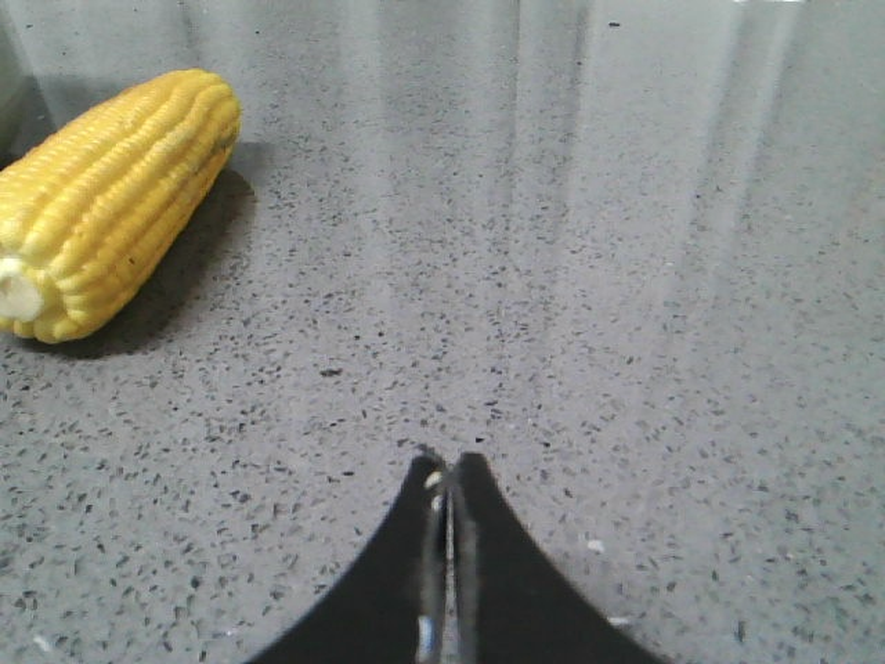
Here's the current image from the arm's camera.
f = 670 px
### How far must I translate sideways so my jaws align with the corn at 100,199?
Left 10.0 centimetres

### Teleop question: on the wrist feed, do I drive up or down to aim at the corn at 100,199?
Up

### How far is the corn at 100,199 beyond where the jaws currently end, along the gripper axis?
About 10.1 centimetres

